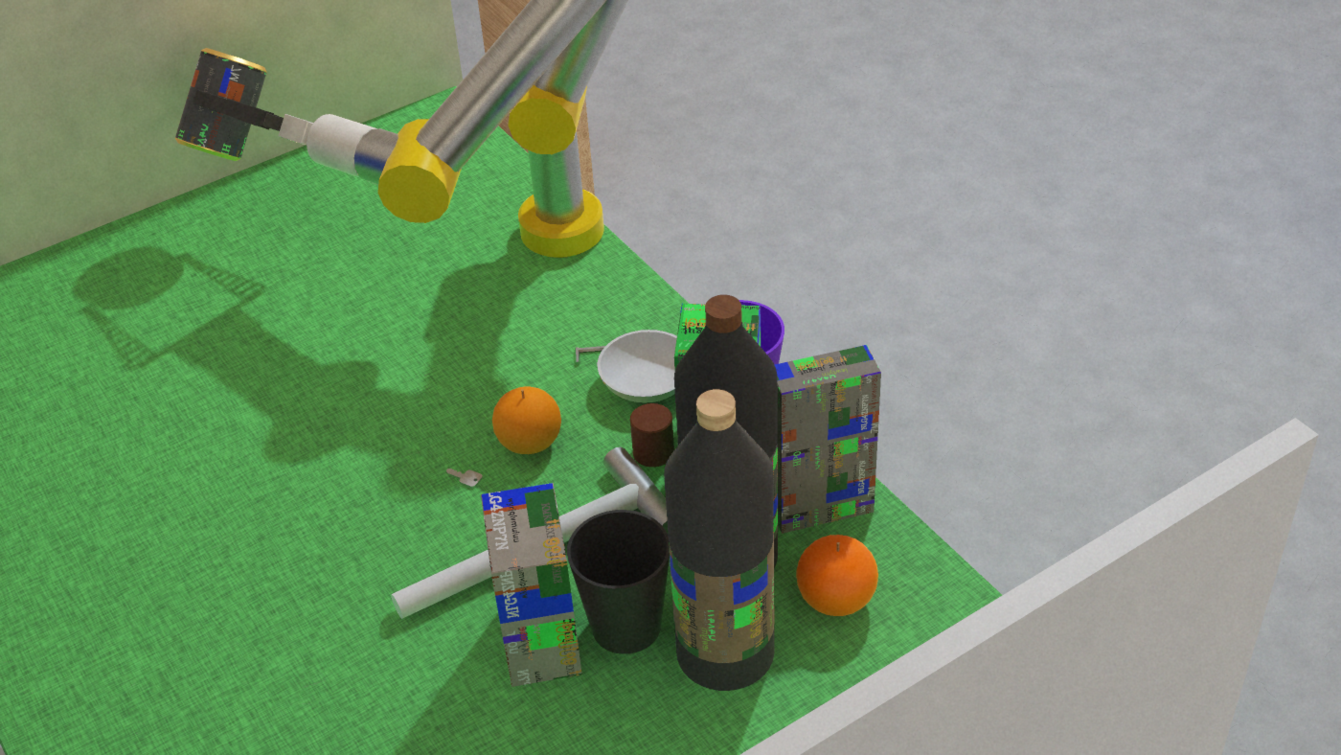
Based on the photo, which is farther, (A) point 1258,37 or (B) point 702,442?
(A) point 1258,37

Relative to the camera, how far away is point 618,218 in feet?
10.743

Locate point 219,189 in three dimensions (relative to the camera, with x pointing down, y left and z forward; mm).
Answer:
(-228, 546, 2086)

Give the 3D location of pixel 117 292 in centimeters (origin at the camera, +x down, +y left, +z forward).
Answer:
(-9.6, 62.7, 195.2)

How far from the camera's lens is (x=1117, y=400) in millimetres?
2858

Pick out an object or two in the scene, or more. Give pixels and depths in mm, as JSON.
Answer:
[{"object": "bottle", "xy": [721, 549], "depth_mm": 1384}, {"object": "cylinder", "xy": [651, 434], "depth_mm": 1682}]

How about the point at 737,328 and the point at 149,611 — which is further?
the point at 149,611

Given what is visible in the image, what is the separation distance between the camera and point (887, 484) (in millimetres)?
2746

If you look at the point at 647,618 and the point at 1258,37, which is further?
the point at 1258,37

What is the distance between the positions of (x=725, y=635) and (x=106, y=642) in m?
0.580

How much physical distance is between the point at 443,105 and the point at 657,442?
0.406m

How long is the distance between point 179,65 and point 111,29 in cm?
9.5

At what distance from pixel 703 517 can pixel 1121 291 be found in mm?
1883

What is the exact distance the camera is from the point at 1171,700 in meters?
1.273

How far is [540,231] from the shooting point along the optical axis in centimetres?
194.2

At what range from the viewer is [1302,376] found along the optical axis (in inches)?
113.43

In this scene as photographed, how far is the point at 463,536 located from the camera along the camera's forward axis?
5.447ft

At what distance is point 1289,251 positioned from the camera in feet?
10.222
